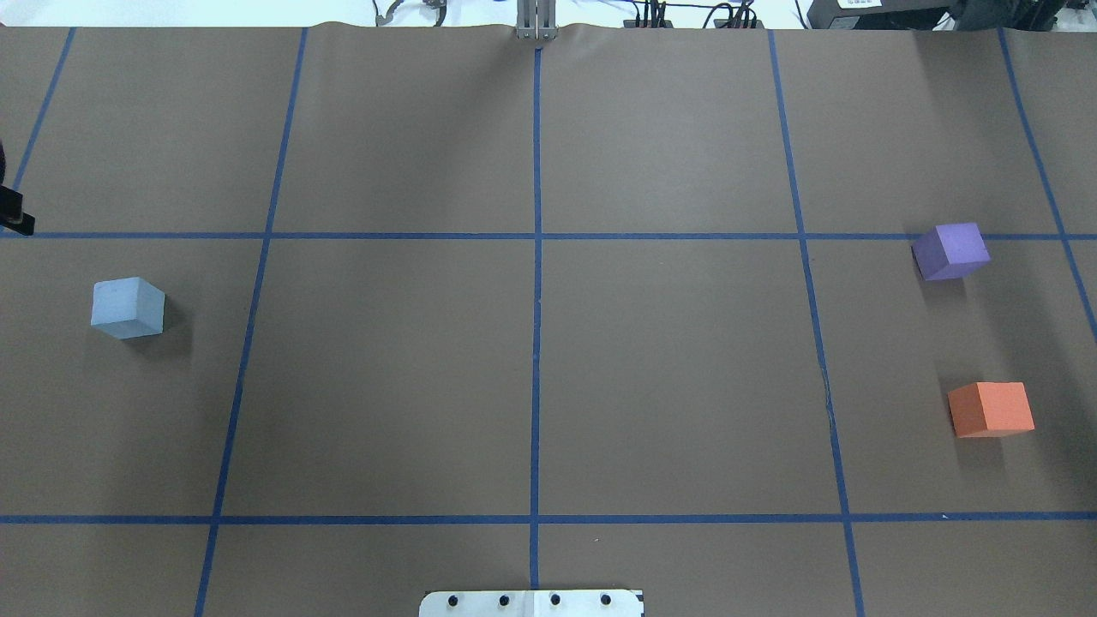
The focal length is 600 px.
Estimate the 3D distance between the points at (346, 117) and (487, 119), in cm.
22.7
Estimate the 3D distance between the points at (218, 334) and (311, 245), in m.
0.178
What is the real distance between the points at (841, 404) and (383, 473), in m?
0.619
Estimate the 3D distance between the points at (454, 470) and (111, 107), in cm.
82.0
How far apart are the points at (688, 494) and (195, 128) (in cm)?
93.4
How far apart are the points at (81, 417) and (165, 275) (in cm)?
21.5
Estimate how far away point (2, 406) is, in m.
0.792
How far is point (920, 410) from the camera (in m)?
0.817
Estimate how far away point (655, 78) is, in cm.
101.0
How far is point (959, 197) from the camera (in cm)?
93.2
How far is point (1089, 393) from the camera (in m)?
0.825
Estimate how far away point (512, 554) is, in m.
0.742
